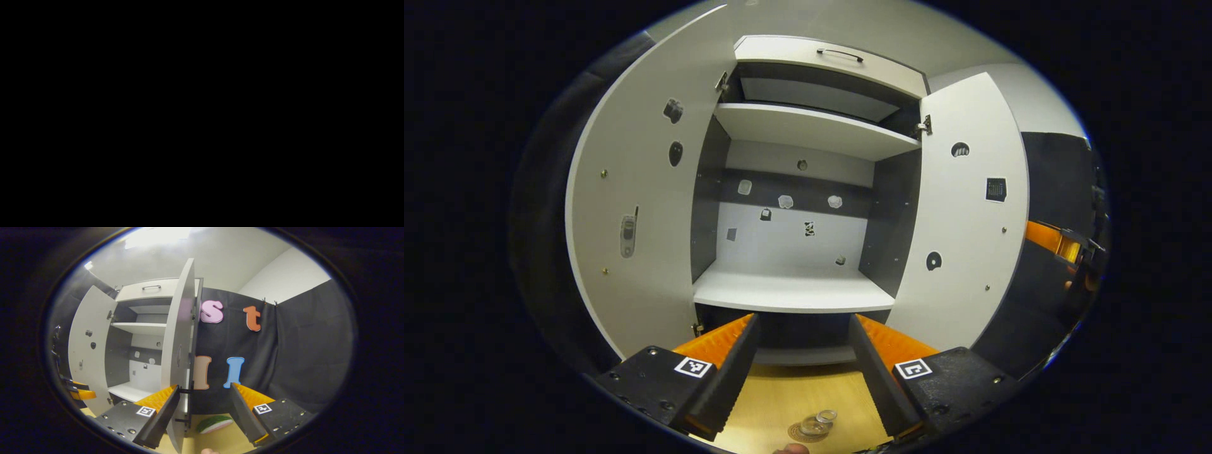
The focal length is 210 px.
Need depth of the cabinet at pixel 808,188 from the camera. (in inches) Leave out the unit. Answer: 23.8
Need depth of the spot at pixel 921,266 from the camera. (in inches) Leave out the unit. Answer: 13.9
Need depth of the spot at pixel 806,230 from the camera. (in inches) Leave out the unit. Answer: 24.6
